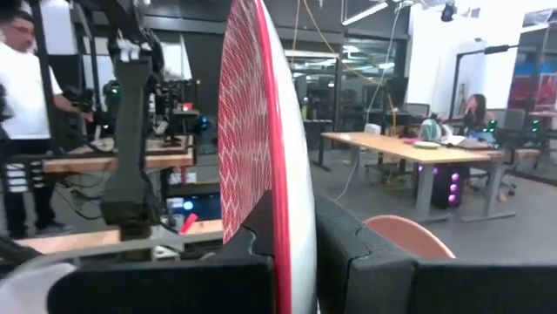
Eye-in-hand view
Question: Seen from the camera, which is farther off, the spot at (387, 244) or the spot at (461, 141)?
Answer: the spot at (461, 141)

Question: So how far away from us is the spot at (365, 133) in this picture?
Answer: around 376 centimetres

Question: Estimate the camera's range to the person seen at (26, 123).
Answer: around 171 centimetres

